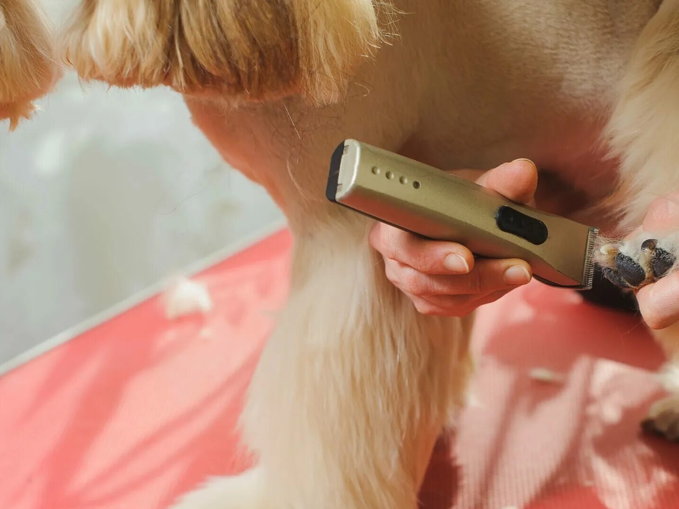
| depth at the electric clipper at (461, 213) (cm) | 63.5 |
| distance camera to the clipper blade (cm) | 69.2 |
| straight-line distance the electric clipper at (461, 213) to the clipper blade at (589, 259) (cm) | 9.1 |
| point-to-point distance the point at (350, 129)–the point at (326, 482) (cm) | 20.2 |
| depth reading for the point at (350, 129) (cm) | 67.8 |
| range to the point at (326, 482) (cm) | 74.1 |
